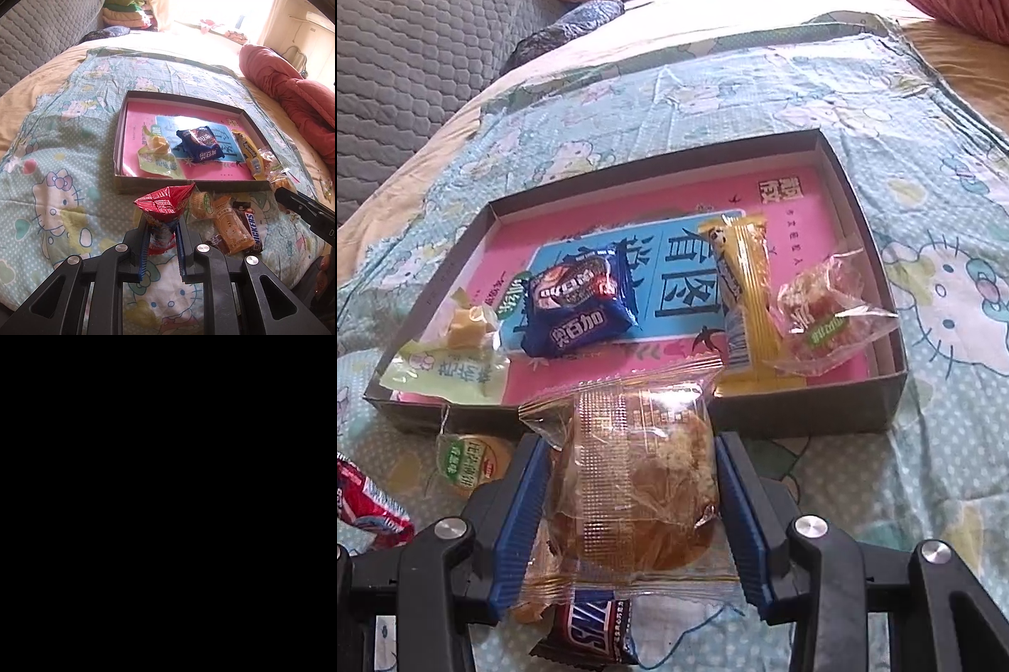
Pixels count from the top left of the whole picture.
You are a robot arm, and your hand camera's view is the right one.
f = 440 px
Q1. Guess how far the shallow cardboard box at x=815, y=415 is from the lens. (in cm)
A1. around 16.8 cm

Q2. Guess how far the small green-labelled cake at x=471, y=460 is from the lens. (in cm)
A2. around 18.6 cm

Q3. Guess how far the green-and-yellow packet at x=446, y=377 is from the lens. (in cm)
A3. around 24.0 cm

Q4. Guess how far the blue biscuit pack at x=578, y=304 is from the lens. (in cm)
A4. around 23.5 cm

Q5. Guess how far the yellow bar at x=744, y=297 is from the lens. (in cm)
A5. around 19.6 cm

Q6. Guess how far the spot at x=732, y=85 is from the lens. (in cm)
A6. around 46.1 cm

